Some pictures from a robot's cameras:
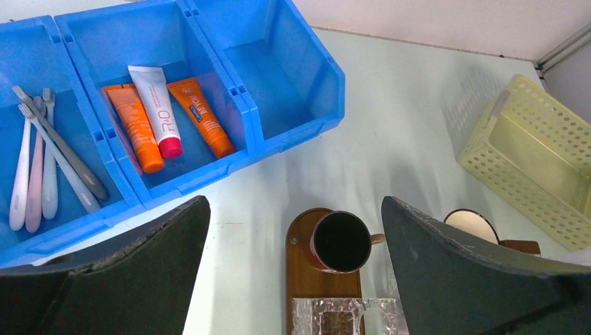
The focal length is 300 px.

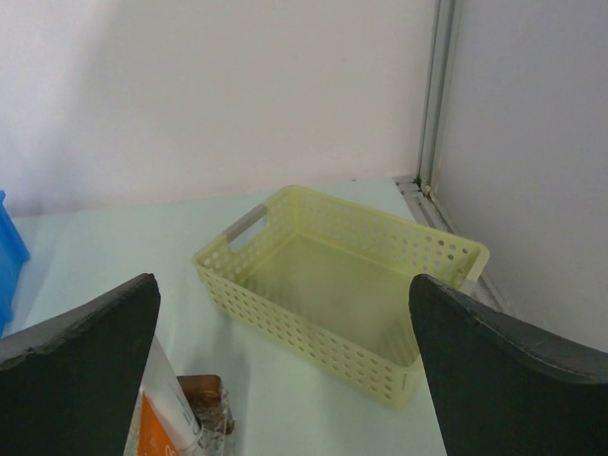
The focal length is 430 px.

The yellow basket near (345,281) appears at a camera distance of 0.565 metres.
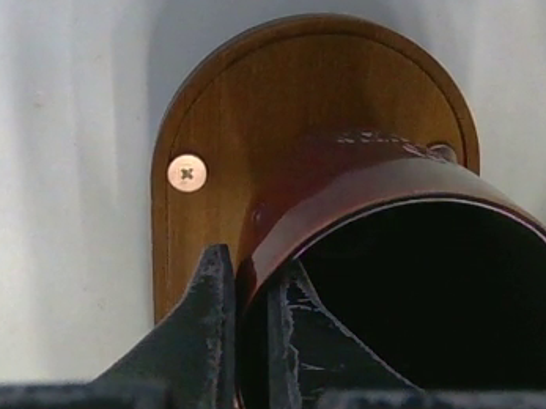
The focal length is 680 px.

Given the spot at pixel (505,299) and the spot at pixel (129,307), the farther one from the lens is the spot at pixel (129,307).
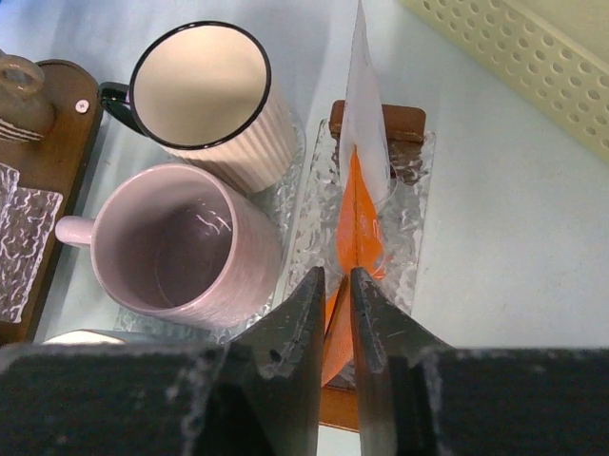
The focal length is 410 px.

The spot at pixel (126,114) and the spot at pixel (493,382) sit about 0.302 metres from each other.
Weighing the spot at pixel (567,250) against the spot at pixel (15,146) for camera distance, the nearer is the spot at pixel (567,250).
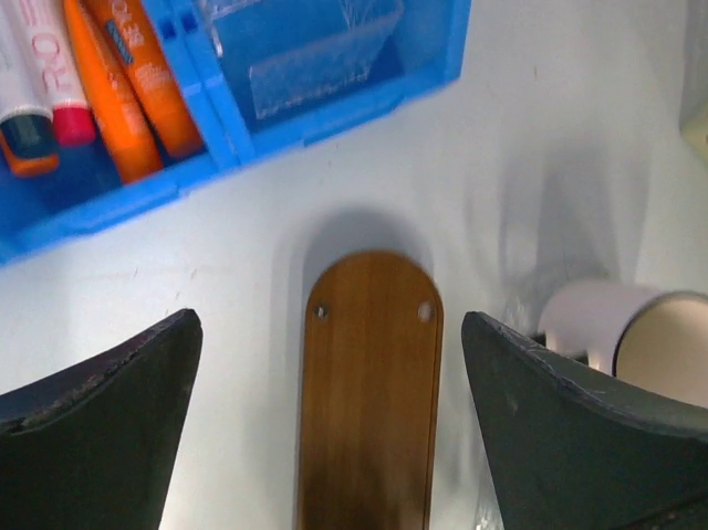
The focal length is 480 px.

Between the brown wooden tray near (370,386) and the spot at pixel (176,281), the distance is 0.163 metres.
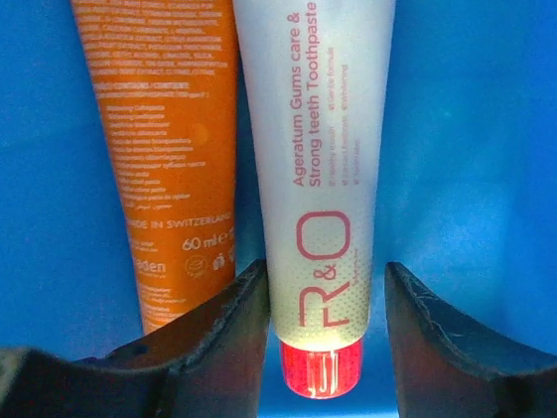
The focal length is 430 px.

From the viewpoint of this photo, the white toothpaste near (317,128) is 0.109 metres away.
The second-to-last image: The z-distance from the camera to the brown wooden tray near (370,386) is 0.347 metres.
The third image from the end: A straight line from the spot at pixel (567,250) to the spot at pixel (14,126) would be 0.416 metres long.
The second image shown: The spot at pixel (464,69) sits 0.643 metres from the camera.
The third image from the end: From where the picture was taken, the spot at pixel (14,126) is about 0.320 metres away.
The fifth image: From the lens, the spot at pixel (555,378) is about 0.093 metres away.
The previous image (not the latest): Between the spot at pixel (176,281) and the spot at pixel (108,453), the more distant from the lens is the spot at pixel (176,281).
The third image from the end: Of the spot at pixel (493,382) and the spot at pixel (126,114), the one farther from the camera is the spot at pixel (126,114).
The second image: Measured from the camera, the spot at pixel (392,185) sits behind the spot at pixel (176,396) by 0.447 metres.
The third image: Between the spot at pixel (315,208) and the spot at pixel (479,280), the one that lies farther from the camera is the spot at pixel (479,280).
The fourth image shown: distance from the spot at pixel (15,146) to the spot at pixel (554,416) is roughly 0.419 metres
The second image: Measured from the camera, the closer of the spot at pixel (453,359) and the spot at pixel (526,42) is the spot at pixel (453,359).
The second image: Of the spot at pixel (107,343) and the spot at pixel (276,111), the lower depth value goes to the spot at pixel (107,343).
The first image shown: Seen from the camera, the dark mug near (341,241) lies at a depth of 0.359 metres.
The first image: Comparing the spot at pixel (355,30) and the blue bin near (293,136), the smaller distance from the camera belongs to the blue bin near (293,136).
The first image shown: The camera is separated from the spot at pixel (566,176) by 0.606 metres.
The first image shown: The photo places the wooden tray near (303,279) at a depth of 0.385 metres.
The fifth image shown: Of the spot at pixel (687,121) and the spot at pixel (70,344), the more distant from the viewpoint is the spot at pixel (687,121).
